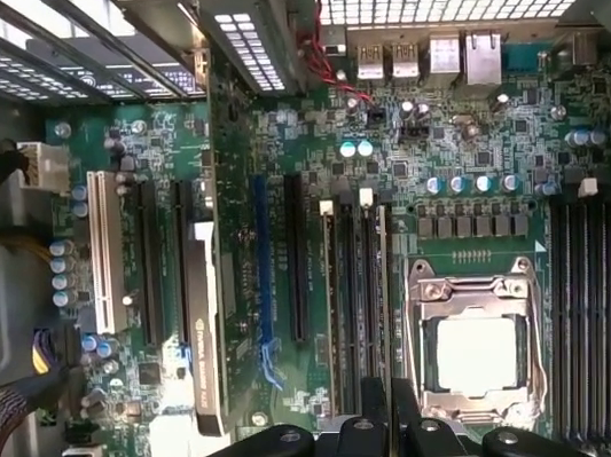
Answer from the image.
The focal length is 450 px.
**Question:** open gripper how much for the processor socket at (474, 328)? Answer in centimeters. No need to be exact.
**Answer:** 8 centimeters

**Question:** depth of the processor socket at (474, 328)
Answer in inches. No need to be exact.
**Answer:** 10 inches

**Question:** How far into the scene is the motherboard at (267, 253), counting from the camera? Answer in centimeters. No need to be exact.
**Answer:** 25 centimeters

